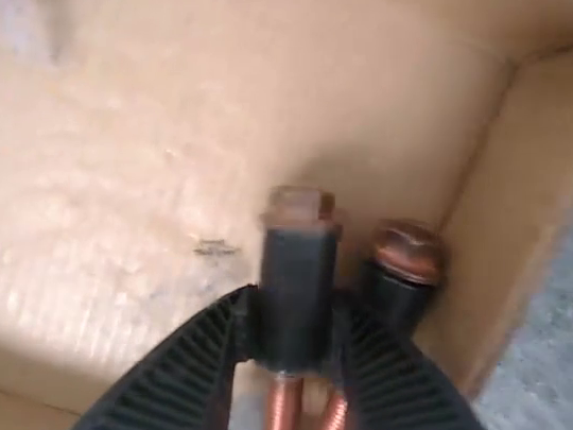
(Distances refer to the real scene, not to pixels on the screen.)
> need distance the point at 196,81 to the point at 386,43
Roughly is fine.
5 centimeters
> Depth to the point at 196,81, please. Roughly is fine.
13 centimeters
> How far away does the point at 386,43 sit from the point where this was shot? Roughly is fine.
13 centimeters
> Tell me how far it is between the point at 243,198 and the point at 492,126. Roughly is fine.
7 centimeters
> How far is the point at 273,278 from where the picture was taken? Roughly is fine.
11 centimeters
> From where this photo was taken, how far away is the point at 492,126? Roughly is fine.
13 centimeters
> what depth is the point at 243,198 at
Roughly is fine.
14 centimeters
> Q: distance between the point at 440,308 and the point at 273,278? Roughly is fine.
5 centimeters
